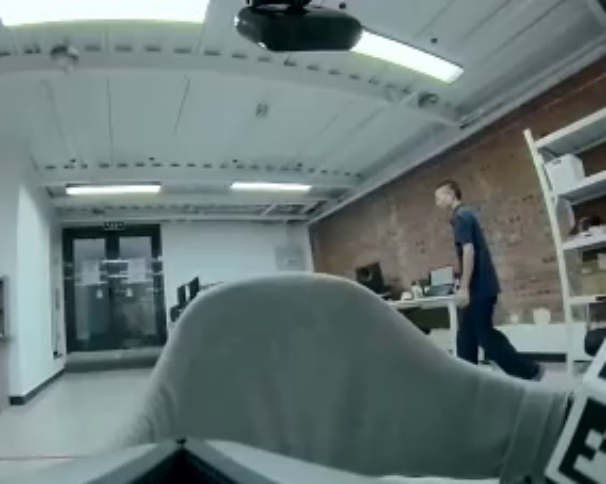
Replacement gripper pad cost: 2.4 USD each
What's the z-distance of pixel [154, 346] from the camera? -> Roughly 4.03 m.
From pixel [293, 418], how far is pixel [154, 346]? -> Roughly 4.39 m.
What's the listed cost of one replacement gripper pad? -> 2.4 USD
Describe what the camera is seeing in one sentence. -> An indoor office or workshop space with a rounded grey chair-like back filling the foreground, a person in dark clothes walking on the right, and a double door at the far end.
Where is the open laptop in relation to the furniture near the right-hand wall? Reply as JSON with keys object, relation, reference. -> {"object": "laptop", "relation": "on", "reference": "desk"}
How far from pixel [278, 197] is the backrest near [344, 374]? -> Roughly 4.81 m.
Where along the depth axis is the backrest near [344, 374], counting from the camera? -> Roughly 0.38 m.
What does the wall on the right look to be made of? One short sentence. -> It looks like it's made of reddish-brown brick.
